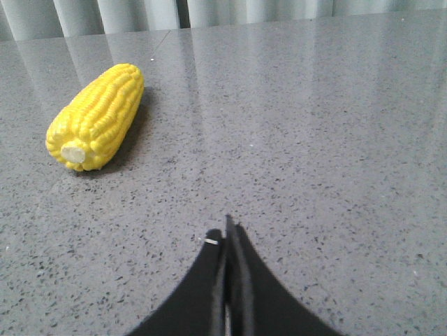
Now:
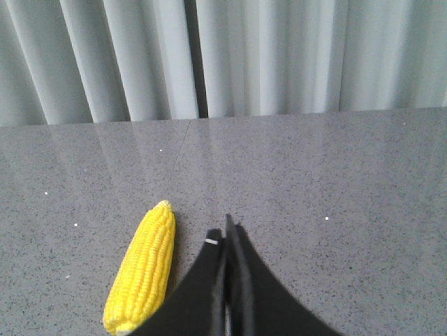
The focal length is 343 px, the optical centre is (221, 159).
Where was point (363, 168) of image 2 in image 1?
[359, 48]
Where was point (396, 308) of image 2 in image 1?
[399, 134]
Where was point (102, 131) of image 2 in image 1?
[72, 41]
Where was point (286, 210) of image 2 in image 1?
[272, 78]
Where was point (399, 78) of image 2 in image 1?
out of view
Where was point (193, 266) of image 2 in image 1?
on the gripper
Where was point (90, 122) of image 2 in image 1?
[61, 36]
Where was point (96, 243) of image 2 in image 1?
[53, 110]
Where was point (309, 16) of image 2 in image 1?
out of view
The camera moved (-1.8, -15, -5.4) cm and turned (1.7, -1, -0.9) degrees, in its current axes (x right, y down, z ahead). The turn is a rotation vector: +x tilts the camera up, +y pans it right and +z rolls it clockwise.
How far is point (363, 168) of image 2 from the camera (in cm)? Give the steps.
Same point in image 1: (359, 48)
Lens distortion: small
Without the rotation = (359, 48) rotated by (-1.7, 1, 0.9) degrees = (366, 61)
Shift in y = 61 - 168 = -107 px
Pixels from centre = 61 - 159 = -98 px
Depth = (focal length * move down - pixels from centre * move ahead) / shift = (343 * (-15) - (-98) * (-5.4)) / (-107) = (-5145 - 529.2) / (-107) = -5674.2 / (-107) = 53.0 cm
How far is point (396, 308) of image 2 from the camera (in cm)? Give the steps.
Same point in image 1: (399, 134)
Lens distortion: small
Without the rotation = (399, 134) rotated by (-1.7, 1, 0.9) degrees = (407, 147)
Shift in y = 147 - 308 = -161 px
Pixels from centre = 147 - 159 = -12 px
Depth = (focal length * move down - pixels from centre * move ahead) / shift = (343 * (-15) - (-12) * (-5.4)) / (-161) = (-5145 - 64.8) / (-161) = -5209.8 / (-161) = 32.4 cm
